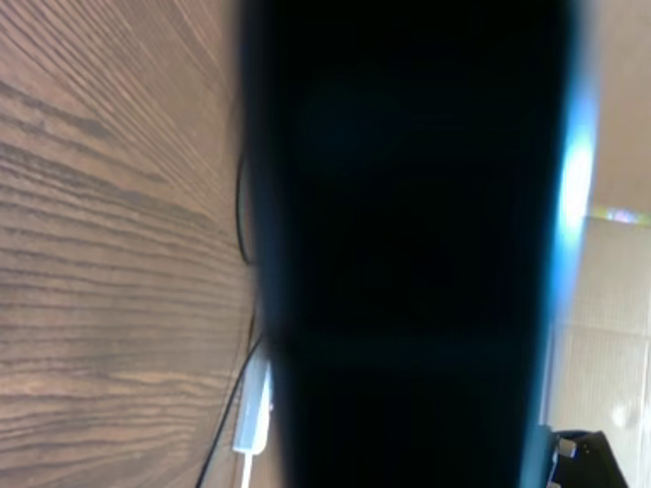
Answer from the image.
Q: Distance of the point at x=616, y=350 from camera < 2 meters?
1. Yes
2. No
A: 1.
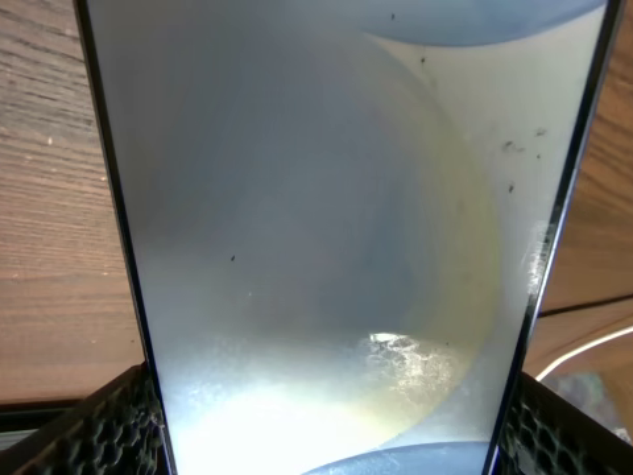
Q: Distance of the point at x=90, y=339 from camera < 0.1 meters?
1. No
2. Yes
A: 1.
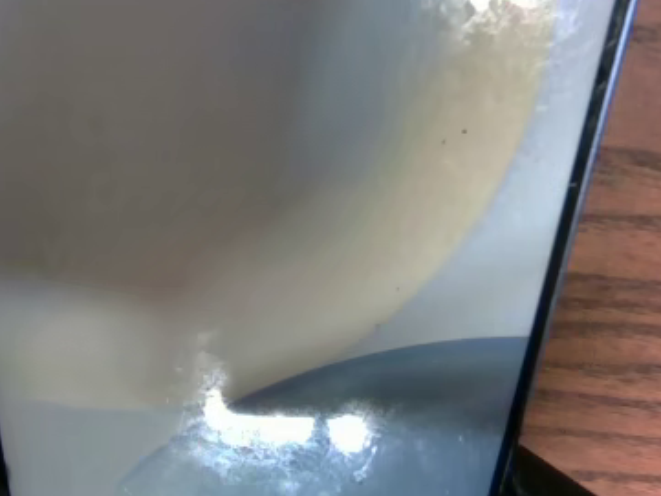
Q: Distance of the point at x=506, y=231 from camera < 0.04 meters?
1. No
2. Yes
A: 1.
